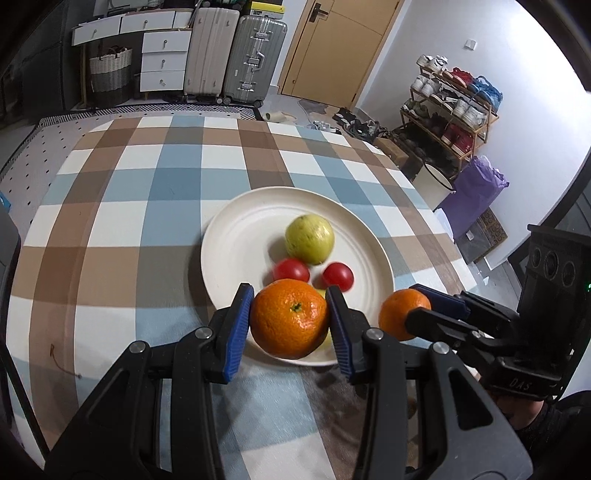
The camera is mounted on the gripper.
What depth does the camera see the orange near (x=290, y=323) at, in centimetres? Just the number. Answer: 9.6
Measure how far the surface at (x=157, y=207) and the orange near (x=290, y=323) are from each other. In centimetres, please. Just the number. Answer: 20.7
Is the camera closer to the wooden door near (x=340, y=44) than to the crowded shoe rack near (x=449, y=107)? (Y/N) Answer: N
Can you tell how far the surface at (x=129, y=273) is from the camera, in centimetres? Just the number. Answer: 16.8
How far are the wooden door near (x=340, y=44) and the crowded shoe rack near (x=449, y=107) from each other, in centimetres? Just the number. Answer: 130.1
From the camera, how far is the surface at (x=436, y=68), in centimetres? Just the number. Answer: 101.6
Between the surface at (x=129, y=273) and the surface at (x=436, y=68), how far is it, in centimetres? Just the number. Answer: 186.0
